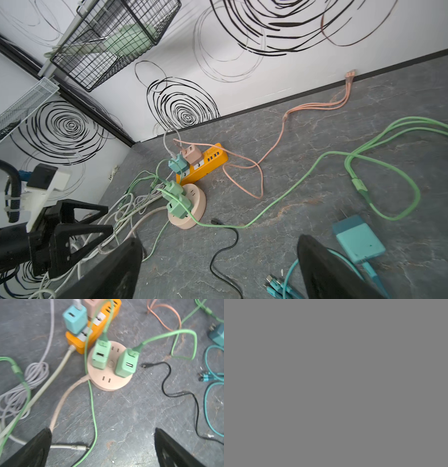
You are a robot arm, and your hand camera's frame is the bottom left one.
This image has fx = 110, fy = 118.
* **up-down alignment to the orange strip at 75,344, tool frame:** Up 2.7 cm
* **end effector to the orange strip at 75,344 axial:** 17.1 cm
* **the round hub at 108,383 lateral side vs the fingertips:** Right
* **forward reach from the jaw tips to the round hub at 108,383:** 12.6 cm
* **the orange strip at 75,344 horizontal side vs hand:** Left
